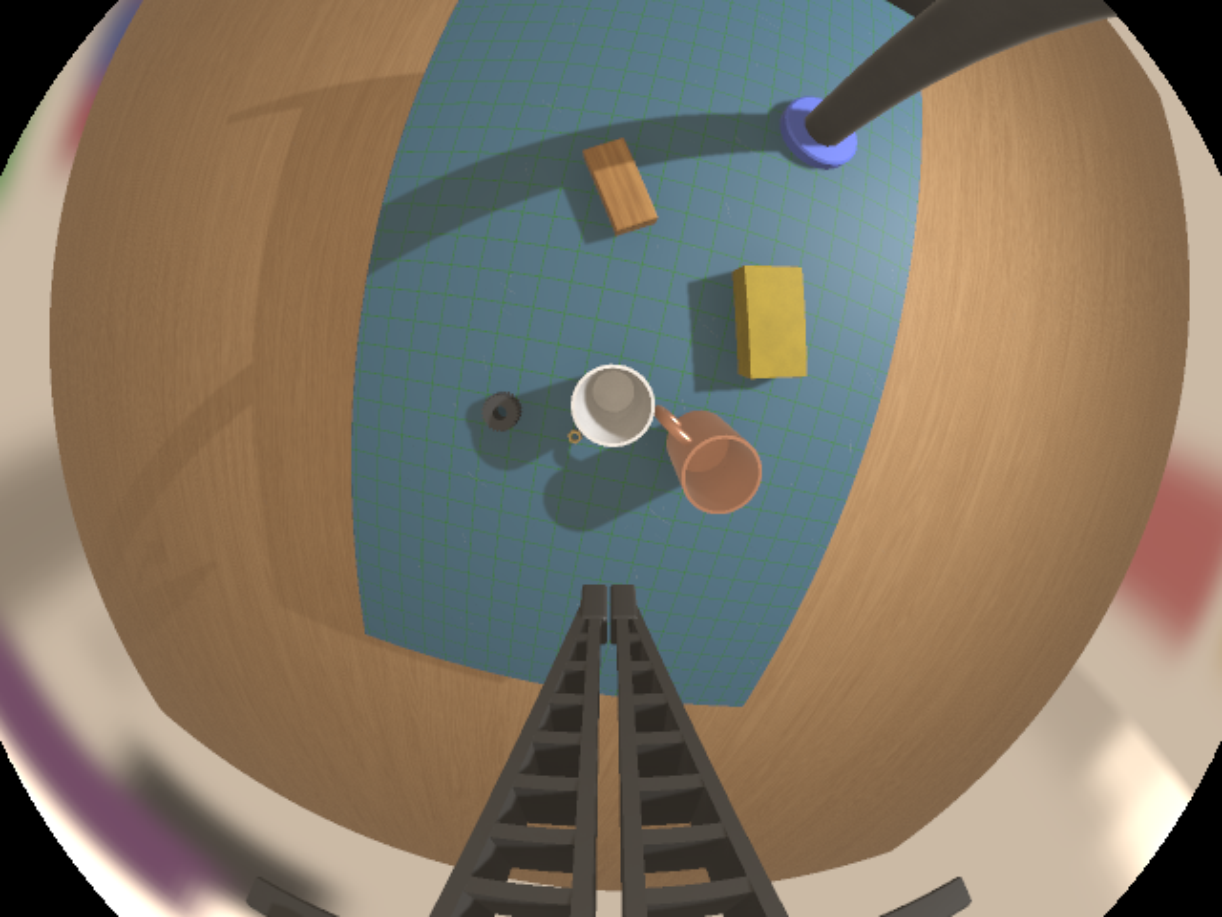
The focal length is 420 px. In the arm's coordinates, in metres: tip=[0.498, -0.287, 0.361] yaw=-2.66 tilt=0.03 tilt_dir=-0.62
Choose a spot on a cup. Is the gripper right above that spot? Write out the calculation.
Cup: pixel (613, 405)
Spot straight below the gripper: (613, 400)
Gap right in the picture ≈ 0.000 m
Gap up in the picture ≈ -0.006 m
Picture right, in the arm's axes = (cos(yaw), sin(yaw)) = (cos(-2.66), sin(-2.66)) = (-0.886, -0.463)
Picture up, in the arm's axes = (-sin(yaw), cos(yaw)) = (0.463, -0.886)
Move = gap right × picture right + gap up × picture up = 0.000 × (-0.886, -0.463) + (-0.006) × (0.463, -0.886) = (-0.003, 0.005) m
Target = tip + move = (0.498, -0.287) + (-0.003, 0.005) = (0.495, -0.282) m
Distance to move = √((-0.003)² + 0.005²) = 0.006 m
Lined up (within 0.02 m)? 0.006 < 0.02, so yes
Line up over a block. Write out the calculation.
Block: pixel (770, 321)
Spot straight below the gripper: (613, 400)
Gap right in the picture ≈ 0.146 m
Gap up in the picture ≈ 0.086 m
Picture right, in the arm's axes = (cos(yaw), sin(yaw)) = (cos(-2.66), sin(-2.66)) = (-0.886, -0.463)
Picture up, in the arm's axes = (-sin(yaw), cos(yaw)) = (0.463, -0.886)
Move = gap right × picture right + gap up × picture up = 0.146 × (-0.886, -0.463) + 0.086 × (0.463, -0.886) = (-0.090, -0.144) m
Target = tip + move = (0.498, -0.287) + (-0.090, -0.144) = (0.408, -0.431) m
Distance to move = √((-0.090)² + (-0.144)²) = 0.170 m
Lined up to begin with (within 0.02 m)? 0.170 ≥ 0.02, so no
